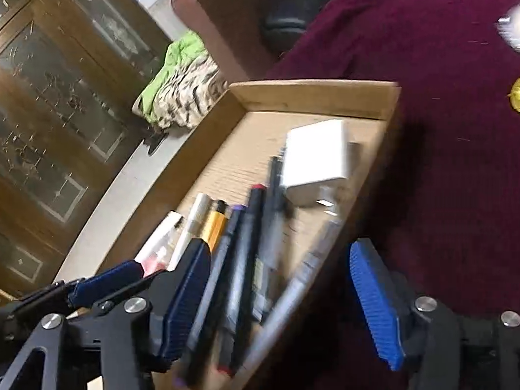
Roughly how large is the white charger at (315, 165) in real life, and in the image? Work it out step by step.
Physical size ≈ 6.3 cm
Endpoints: (315, 123), (315, 204)
Size in the image = 204 - 123 = 81 px
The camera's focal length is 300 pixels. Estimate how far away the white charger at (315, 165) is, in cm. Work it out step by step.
Depth = focal length · physical size / size in the image = 300 · 6.3 / 81 = 23.3 cm
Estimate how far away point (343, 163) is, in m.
0.199
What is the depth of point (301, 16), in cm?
124.0
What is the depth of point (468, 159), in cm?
18.4
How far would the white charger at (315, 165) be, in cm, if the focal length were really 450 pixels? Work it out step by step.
Depth = focal length · physical size / size in the image = 450 · 6.3 / 81 = 35.0 cm
